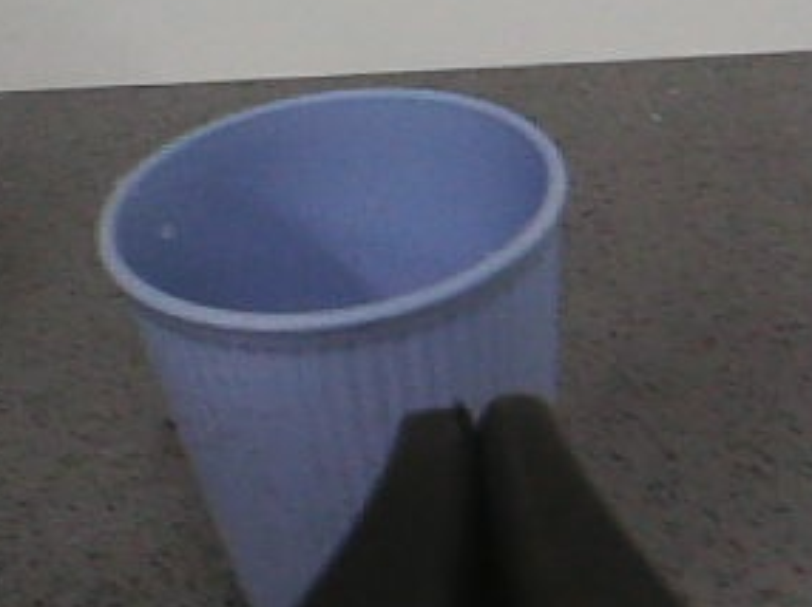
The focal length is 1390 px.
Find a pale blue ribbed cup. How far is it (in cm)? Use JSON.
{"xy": [339, 259], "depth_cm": 29.5}
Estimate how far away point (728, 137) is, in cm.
47.6
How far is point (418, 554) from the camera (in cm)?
8.4
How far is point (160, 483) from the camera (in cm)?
34.5
